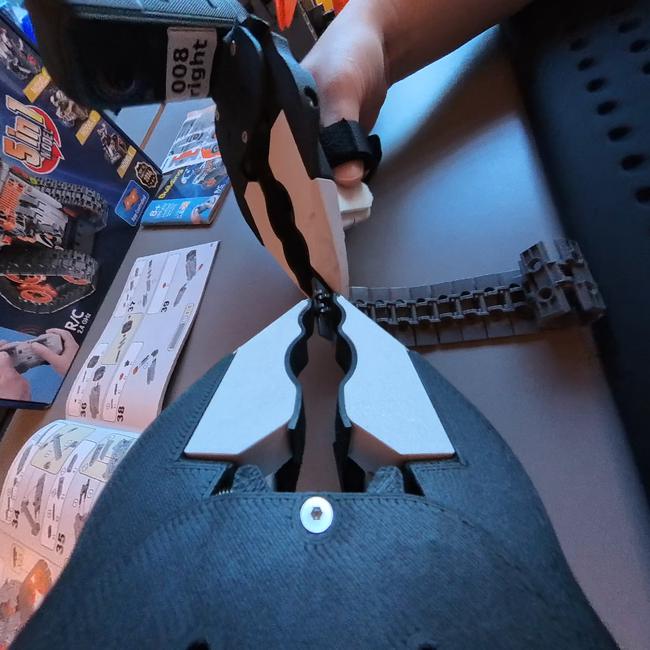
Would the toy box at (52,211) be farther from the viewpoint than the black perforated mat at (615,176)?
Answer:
yes
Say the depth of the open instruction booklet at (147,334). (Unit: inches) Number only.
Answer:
10.0
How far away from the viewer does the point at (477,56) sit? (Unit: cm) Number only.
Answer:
23.5
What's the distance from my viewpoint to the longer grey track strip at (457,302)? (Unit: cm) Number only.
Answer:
14.9
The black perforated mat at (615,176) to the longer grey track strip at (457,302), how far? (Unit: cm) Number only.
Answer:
9.5
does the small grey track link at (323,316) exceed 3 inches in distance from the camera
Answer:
yes
